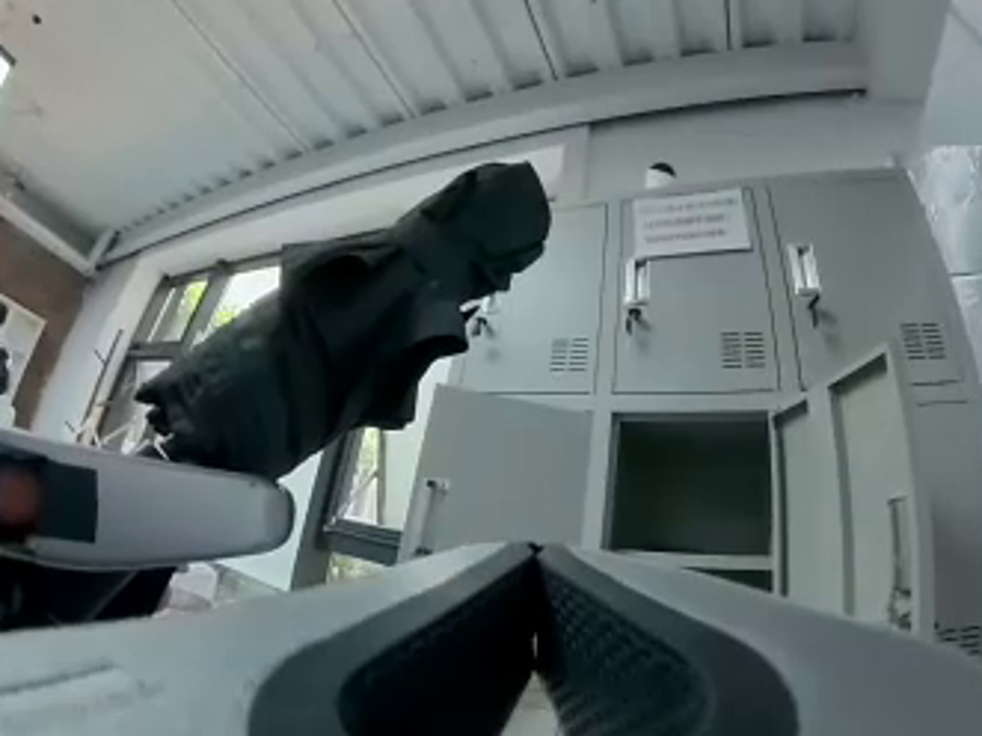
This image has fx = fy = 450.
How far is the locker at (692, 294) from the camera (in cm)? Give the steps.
Physical size ≈ 25.1 cm
Opposite edges: (619, 298), (767, 290)
Apparent size = √((767 - 619)² + (298 - 290)²) = 148 px
Depth = focal length · physical size / apparent size = 450 · 25.1 / 148 = 76.3 cm
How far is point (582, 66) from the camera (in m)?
1.691
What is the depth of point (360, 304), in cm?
17.1
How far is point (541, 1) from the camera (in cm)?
146.1
